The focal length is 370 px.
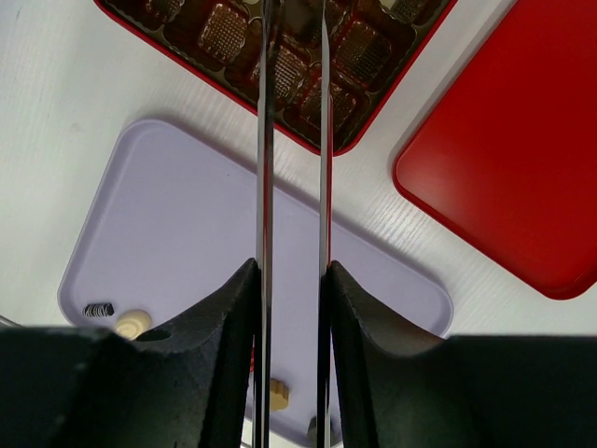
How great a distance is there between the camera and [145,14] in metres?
0.234

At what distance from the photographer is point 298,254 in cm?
30.7

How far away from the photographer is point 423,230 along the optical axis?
0.960ft

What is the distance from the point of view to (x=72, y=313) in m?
0.341

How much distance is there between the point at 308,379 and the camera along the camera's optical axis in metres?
0.349

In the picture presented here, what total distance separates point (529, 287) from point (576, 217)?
0.066 metres

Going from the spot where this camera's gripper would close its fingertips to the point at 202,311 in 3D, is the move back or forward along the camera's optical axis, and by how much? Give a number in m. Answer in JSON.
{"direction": "back", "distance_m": 0.056}

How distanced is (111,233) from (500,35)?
1.100ft

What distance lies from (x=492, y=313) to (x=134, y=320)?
0.318m

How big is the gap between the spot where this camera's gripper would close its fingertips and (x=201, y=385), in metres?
0.094

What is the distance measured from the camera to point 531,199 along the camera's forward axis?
0.903 feet

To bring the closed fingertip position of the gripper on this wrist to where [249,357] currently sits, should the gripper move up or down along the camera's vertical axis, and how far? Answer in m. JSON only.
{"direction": "down", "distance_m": 0.022}

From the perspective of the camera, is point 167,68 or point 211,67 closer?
point 211,67

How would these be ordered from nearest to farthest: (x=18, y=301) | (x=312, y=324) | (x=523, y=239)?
(x=523, y=239) < (x=312, y=324) < (x=18, y=301)

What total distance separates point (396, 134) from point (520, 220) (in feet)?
0.389

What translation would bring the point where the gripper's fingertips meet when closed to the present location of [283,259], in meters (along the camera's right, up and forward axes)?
(-0.011, -0.012, 0.160)

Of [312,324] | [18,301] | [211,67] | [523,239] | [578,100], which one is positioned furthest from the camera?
[18,301]

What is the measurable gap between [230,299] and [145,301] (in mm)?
269

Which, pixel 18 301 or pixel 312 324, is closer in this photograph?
pixel 312 324

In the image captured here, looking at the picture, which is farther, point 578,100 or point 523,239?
point 523,239

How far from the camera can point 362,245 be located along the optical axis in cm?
30.0

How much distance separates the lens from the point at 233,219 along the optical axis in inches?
11.90

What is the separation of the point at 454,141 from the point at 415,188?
43 millimetres

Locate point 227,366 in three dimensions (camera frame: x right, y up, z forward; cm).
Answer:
(-1.5, -3.0, 7.5)

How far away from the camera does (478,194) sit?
277mm

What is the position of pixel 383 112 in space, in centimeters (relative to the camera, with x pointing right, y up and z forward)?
(6.1, 8.1, 26.5)

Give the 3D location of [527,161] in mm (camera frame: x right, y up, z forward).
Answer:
(167, 46, 266)
